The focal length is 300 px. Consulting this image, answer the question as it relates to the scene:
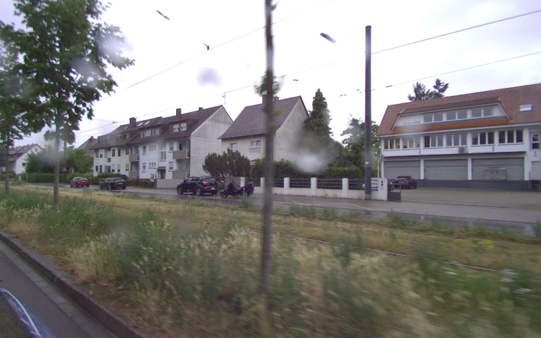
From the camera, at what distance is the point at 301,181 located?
79.1ft

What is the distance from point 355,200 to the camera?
19.8m

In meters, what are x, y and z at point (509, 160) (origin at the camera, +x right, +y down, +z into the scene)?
(27.97, -0.91, 35.60)

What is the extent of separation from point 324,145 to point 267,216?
23935 mm

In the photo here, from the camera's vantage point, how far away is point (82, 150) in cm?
7683

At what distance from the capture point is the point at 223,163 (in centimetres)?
2823

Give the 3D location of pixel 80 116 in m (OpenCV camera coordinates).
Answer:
(-4.90, -1.30, 7.50)

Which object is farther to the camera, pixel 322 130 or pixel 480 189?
pixel 480 189

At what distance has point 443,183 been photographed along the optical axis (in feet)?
129

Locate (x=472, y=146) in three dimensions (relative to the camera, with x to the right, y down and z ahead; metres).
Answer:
(24.94, -2.70, 37.53)

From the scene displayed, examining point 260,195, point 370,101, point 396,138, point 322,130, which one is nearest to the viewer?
point 370,101

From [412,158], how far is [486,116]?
950 cm

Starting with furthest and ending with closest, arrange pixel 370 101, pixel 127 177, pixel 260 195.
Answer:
1. pixel 127 177
2. pixel 260 195
3. pixel 370 101

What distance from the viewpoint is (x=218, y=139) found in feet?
145

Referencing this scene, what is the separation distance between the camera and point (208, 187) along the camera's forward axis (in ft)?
79.6

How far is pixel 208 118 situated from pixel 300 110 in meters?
14.6

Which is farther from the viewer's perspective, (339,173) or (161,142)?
(161,142)

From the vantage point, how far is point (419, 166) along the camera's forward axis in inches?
1639

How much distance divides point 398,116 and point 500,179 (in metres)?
14.1

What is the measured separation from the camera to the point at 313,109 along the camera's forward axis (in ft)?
111

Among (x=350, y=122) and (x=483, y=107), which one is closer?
(x=350, y=122)

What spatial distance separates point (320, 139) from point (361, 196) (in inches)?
547

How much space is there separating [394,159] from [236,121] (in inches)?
916
